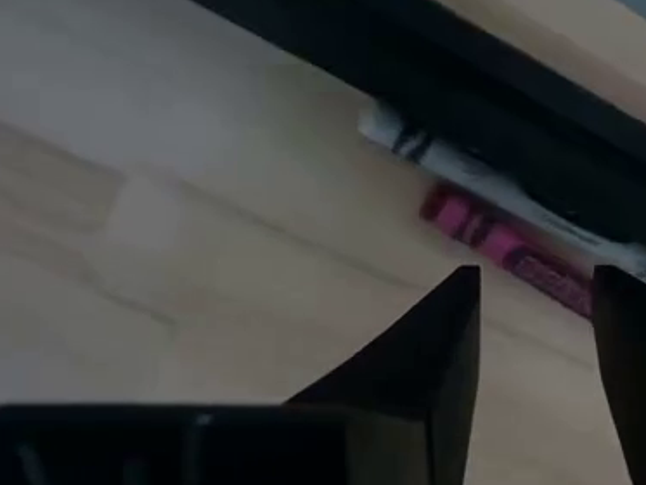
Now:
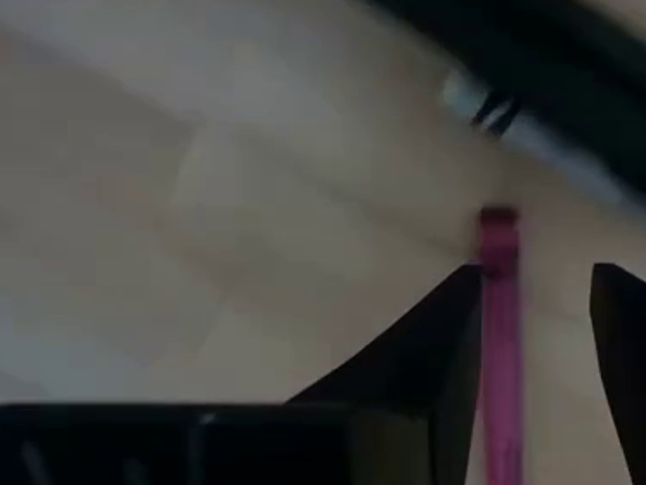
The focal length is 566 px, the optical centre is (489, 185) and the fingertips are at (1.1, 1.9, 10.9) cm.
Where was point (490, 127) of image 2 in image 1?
[407, 156]
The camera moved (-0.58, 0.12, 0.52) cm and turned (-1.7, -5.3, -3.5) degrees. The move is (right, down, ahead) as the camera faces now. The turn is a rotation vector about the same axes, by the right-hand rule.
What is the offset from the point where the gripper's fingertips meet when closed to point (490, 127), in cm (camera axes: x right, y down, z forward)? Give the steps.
Match in image 1: (407, 156)
Lens distortion: small
Without the rotation = (407, 156) rotated by (1.7, 5.3, 3.5) degrees = (462, 136)
Shift in x = 462 - 490 = -28 px
Pixels from centre = 462 - 489 = -27 px
Depth = (focal length · move right - pixels from centre · move ahead) / shift = (566 · (-0.58) - (-27) · 0.52) / (-28) = (-328.28 - (-14.04)) / (-28) = -314.24 / (-28) = 11.2 cm
Right of the camera = (x - centre x) · depth / focal length = (490 - 489) · 11.2 / 566 = 0.0 cm
Down from the camera = (y - centre y) · depth / focal length = (127 - 185) · 11.2 / 566 = -1.1 cm
Offset = (right, down, depth) - fingertips = (0.0, -1.1, 11.2) - (1.1, 1.9, 10.9) = (-1.1, -3.0, 0.3) cm
Is that point where the fingertips would close? no
